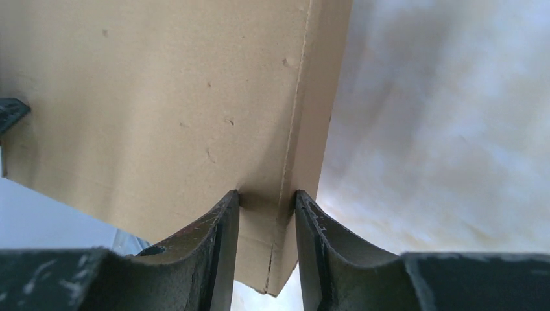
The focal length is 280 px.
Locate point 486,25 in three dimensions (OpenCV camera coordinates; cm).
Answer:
(15.2, -9.5, 19.9)

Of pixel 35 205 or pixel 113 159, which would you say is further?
pixel 35 205

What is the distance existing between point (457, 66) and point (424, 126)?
0.050 metres

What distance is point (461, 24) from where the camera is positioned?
210 mm

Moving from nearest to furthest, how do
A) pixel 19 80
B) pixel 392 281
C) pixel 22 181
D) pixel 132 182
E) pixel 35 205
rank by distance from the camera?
pixel 392 281 → pixel 132 182 → pixel 19 80 → pixel 22 181 → pixel 35 205

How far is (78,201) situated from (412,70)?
281mm

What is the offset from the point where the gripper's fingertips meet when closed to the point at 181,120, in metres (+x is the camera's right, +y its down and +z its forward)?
(-0.048, -0.041, 0.006)

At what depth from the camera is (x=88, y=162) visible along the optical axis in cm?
19.3

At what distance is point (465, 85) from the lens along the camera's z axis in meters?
0.206

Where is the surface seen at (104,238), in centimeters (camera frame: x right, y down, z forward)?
(-37.8, 17.9, 61.6)

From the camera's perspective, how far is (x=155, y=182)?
0.170 metres

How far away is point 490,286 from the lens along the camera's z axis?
0.102ft

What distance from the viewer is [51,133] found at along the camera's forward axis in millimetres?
204

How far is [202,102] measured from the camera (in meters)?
0.148

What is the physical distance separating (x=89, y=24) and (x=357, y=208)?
24.6 cm

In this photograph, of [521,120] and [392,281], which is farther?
[521,120]

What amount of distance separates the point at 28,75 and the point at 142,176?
125 millimetres

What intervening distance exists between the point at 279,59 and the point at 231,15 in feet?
0.110

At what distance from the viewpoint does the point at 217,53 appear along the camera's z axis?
0.139m

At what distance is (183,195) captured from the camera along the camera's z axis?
16.2 centimetres

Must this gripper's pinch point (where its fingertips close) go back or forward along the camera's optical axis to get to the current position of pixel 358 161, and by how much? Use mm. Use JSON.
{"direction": "forward", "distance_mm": 112}

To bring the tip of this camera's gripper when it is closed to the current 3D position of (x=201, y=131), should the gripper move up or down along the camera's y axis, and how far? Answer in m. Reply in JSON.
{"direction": "up", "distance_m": 0.034}

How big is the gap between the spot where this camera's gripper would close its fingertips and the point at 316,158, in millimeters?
38

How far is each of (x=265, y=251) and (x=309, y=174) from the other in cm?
4.7

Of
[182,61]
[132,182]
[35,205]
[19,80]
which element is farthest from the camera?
[35,205]

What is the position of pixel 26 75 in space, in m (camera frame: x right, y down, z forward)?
(-0.182, -0.060, 0.203)

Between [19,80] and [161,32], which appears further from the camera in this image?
[19,80]
